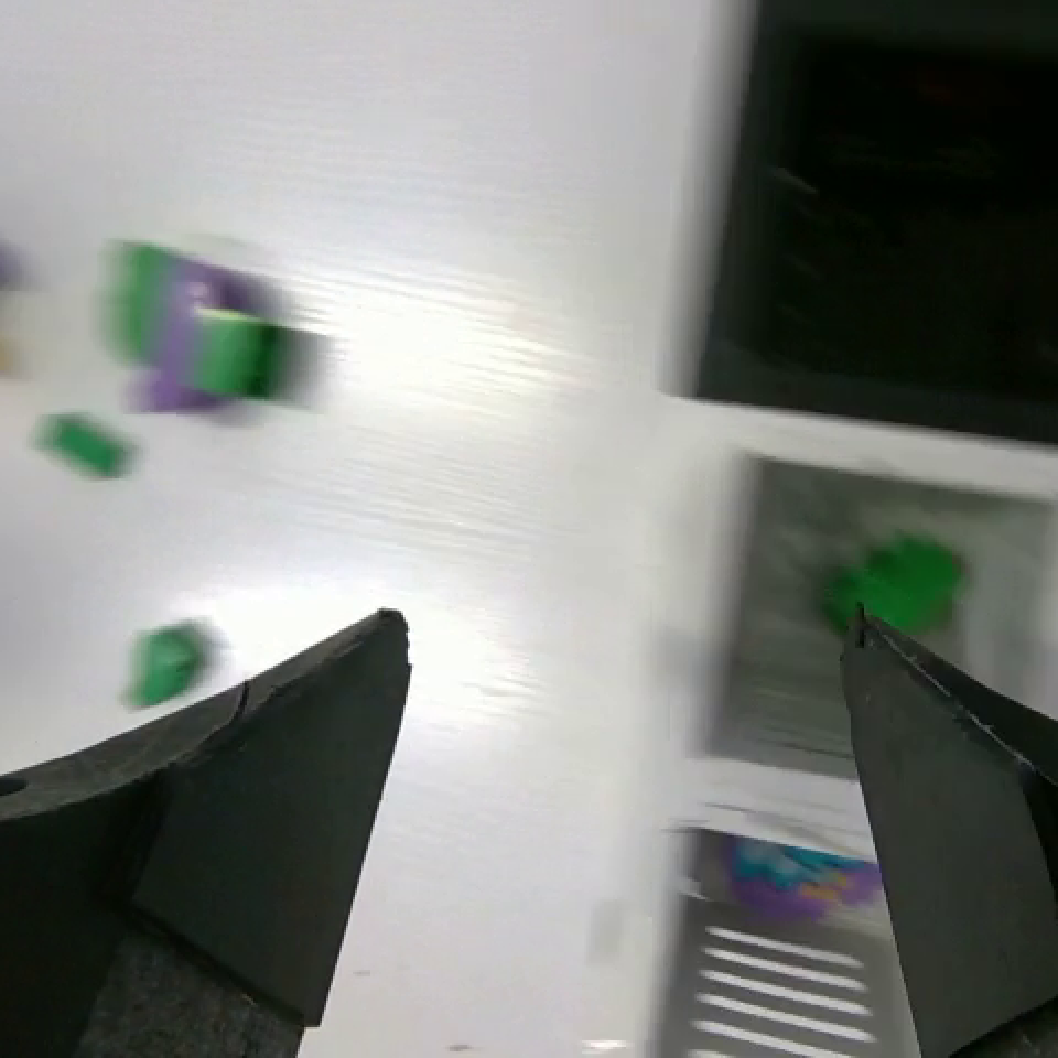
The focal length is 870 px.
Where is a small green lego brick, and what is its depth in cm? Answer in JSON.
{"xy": [89, 446], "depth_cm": 36.4}
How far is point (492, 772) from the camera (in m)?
0.357
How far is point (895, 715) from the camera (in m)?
0.115
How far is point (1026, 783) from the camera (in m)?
0.078
